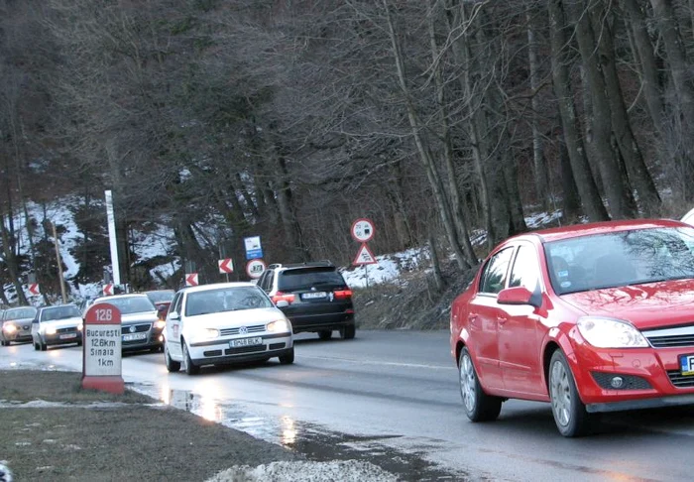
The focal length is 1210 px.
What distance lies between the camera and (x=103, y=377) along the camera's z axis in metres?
17.2

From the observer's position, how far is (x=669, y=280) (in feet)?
31.1

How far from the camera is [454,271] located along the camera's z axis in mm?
33156

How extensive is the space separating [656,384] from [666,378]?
8 cm

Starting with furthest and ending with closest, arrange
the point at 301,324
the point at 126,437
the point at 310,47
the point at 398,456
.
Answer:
the point at 310,47 → the point at 301,324 → the point at 126,437 → the point at 398,456

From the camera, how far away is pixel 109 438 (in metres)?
11.0

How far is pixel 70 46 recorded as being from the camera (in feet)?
177

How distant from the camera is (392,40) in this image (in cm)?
3119

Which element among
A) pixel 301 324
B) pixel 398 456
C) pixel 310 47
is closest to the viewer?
pixel 398 456

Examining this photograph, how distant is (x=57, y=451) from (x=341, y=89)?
24.0 m

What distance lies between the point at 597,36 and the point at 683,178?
26.4 feet

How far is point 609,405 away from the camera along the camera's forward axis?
28.9 feet

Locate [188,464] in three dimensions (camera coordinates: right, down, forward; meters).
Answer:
(-1.19, 1.68, 9.10)

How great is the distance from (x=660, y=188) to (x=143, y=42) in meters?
24.5

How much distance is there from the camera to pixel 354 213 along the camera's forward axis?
163 feet

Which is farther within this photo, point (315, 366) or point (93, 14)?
point (93, 14)

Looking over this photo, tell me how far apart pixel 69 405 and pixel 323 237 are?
3847 cm

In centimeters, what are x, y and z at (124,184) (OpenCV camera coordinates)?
(-987, -248, 5375)

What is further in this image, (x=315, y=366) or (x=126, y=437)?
(x=315, y=366)

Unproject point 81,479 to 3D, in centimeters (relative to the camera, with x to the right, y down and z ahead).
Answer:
(-183, 165, 838)

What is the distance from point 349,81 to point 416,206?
45.6 feet

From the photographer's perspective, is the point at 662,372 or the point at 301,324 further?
the point at 301,324

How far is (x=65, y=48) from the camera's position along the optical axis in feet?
181
